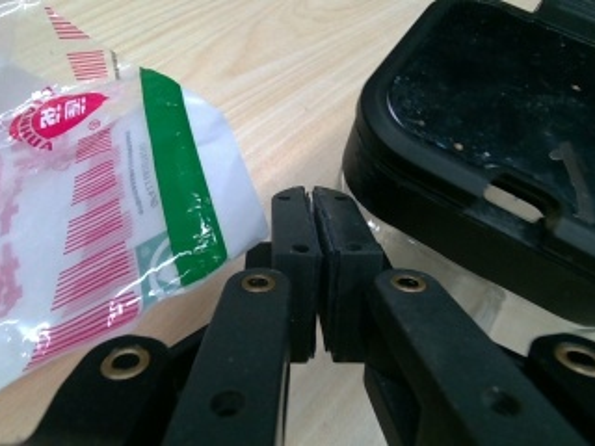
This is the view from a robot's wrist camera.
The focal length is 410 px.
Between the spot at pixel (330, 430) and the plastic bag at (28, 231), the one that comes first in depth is the plastic bag at (28, 231).
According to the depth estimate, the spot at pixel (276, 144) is 194 millimeters from the camera.
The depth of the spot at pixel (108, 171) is 109 millimeters.
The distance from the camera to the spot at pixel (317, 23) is 257 millimeters.
